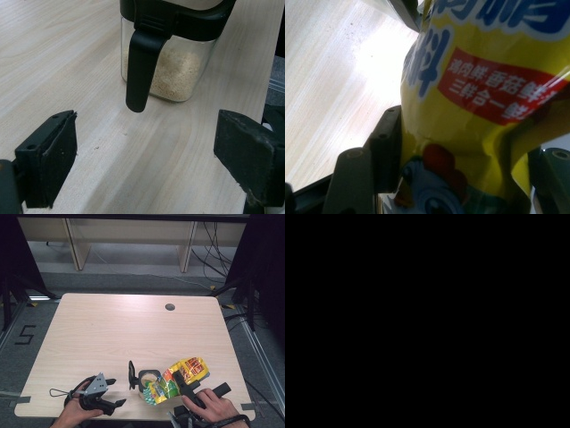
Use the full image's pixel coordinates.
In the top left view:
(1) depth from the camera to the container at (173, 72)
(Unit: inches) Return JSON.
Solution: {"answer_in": 6.0}
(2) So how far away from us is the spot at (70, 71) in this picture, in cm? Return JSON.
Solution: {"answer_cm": 19.3}
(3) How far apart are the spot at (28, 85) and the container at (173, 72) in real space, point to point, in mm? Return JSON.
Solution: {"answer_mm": 135}
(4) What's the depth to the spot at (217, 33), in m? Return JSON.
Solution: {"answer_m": 0.121}
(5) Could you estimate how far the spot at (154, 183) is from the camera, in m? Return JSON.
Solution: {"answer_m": 0.135}
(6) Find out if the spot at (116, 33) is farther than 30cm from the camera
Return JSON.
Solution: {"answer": false}
